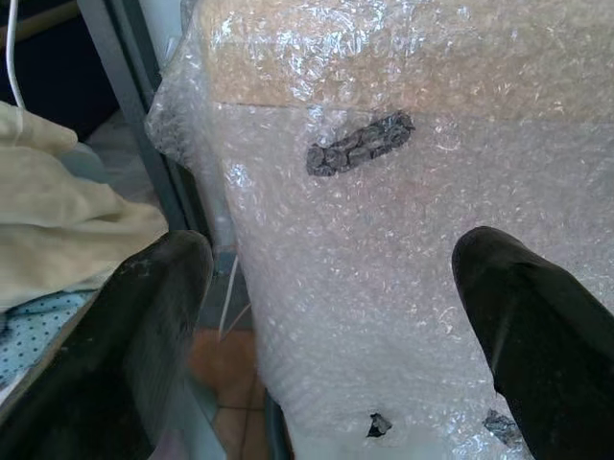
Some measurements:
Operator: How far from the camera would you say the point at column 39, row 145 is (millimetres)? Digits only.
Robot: 280
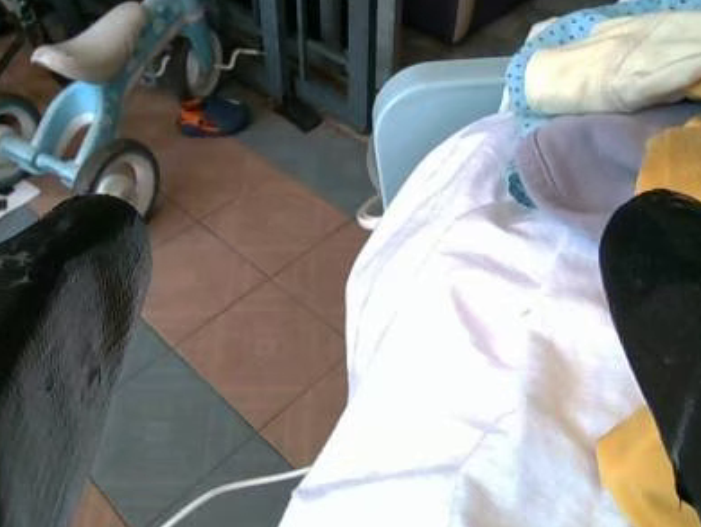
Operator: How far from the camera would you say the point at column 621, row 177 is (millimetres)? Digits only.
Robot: 288
